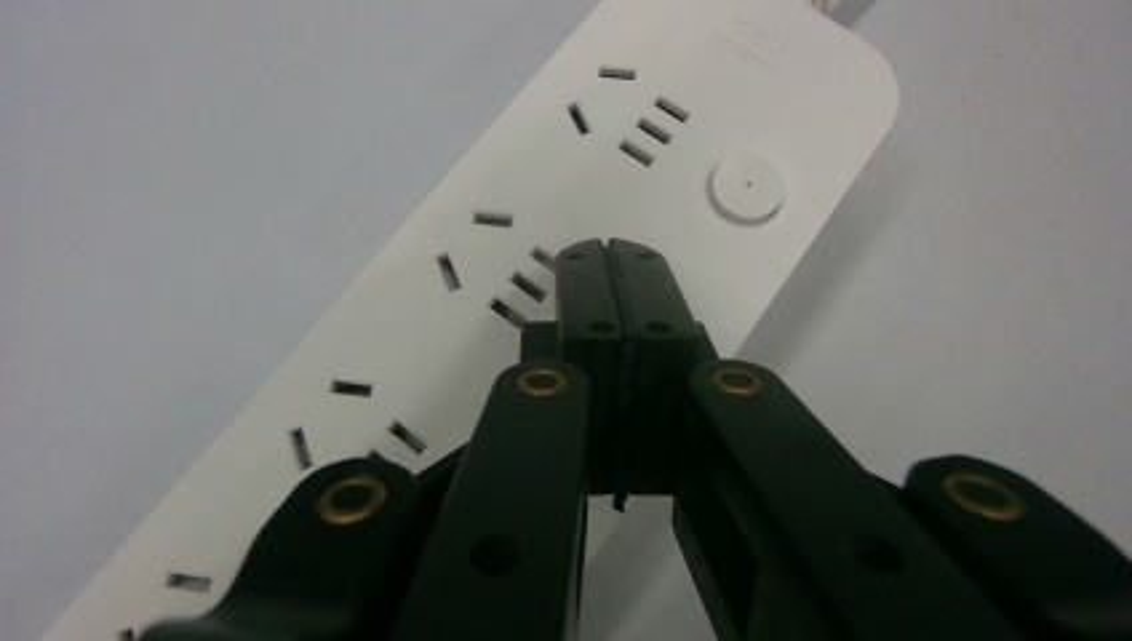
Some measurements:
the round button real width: 1.4 cm
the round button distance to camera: 11.4 cm
